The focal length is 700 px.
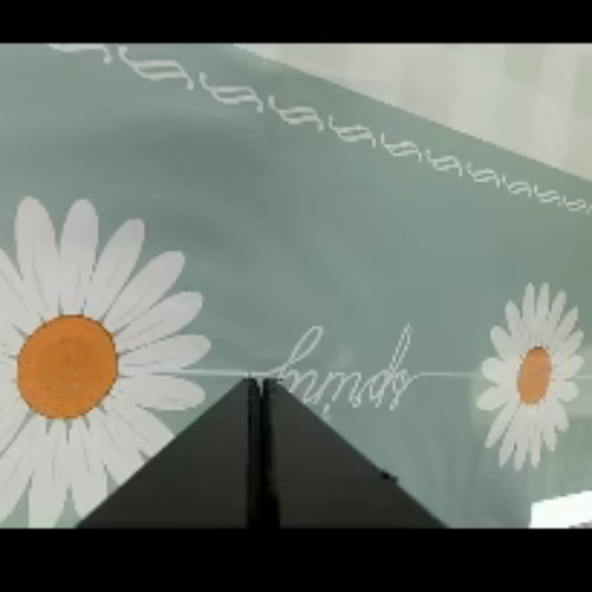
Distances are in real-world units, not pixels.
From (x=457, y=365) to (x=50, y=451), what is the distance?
0.24m

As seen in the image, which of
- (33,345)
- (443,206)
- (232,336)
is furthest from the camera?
(443,206)

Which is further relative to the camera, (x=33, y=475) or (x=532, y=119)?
(x=532, y=119)

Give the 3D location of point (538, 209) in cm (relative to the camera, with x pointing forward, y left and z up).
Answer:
(43.9, -15.1, 5.4)

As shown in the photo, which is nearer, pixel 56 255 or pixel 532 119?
pixel 56 255

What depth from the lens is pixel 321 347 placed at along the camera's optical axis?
0.33 m

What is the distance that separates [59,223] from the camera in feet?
0.79

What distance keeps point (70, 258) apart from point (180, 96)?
0.252 feet

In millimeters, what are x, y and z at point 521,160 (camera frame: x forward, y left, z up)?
(421, -135, 81)

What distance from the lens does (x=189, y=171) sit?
274mm

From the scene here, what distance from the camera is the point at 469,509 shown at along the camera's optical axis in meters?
0.43

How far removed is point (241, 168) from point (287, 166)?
0.03m

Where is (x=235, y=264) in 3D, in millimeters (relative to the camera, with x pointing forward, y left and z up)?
(294, 26, 13)

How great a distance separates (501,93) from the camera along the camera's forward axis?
15.77 inches

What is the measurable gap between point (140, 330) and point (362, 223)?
0.13m

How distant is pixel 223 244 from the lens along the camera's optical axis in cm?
28.9

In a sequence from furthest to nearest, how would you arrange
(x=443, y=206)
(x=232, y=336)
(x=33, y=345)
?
(x=443, y=206) > (x=232, y=336) > (x=33, y=345)

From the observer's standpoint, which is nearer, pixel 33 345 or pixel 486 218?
pixel 33 345

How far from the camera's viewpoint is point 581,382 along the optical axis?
19.64 inches

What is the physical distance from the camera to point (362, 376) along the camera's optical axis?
35.2 centimetres

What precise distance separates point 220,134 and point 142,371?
0.330 feet

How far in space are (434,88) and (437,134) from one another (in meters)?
0.02

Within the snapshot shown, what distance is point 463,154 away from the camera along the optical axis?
0.39 meters
